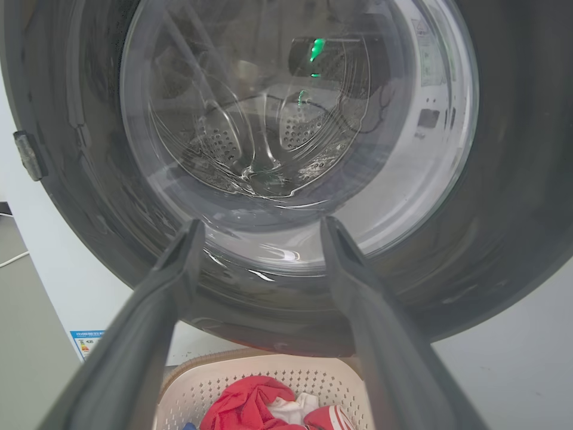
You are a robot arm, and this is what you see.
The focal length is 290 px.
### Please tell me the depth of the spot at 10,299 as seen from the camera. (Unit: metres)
Around 0.654 m.

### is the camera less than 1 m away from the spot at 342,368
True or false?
True.

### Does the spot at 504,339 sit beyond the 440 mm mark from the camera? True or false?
True.

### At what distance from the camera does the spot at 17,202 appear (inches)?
Around 12.4 in.

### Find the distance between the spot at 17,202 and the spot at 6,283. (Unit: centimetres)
Around 58.0 cm.

